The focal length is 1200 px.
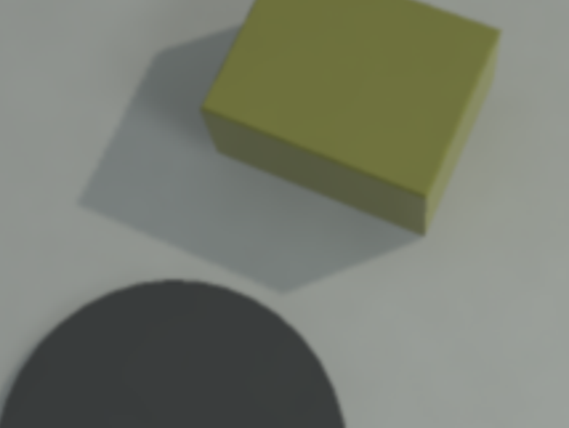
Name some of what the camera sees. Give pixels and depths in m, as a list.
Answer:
- block (352, 91): 0.310 m

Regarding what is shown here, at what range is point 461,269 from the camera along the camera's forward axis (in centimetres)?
32.9

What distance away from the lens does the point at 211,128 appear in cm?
32.5

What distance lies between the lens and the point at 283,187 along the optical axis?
1.118ft

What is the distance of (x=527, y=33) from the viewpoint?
13.69 inches

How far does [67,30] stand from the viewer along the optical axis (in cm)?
36.2

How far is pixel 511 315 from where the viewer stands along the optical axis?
32.4 cm

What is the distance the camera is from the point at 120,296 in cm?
33.2
